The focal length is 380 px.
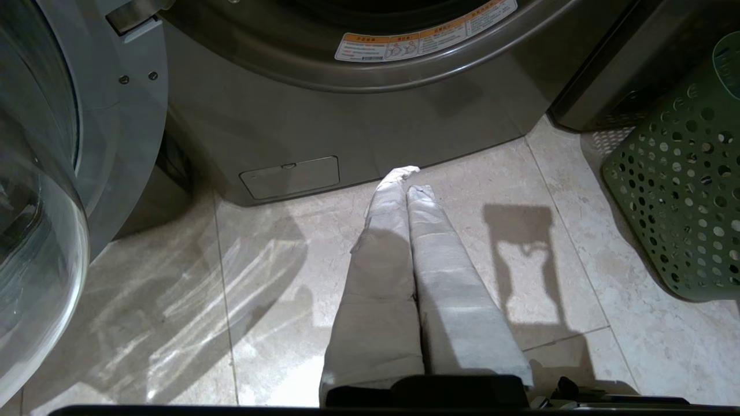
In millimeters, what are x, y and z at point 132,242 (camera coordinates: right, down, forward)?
(-467, 60, 719)

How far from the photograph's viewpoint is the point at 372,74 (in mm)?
500

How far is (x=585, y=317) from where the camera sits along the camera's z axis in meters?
0.701

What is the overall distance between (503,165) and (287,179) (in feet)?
1.528

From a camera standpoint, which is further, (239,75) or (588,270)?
(588,270)

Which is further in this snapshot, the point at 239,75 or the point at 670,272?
the point at 670,272

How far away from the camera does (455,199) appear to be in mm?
786

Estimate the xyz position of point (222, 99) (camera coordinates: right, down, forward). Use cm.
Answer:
(-17.7, -13.2, 43.8)

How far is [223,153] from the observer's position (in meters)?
0.543

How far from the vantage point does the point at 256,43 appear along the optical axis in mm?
407

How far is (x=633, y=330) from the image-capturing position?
0.695 m

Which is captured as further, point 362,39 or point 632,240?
point 632,240

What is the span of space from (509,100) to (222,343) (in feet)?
2.162

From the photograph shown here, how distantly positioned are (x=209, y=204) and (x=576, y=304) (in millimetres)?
745

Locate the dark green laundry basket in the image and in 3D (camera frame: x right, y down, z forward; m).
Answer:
[682, 202], at (0.526, -0.015, 0.631)

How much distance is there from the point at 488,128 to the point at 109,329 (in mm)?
788

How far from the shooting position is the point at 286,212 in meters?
0.758

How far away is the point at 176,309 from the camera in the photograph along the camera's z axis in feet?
2.213
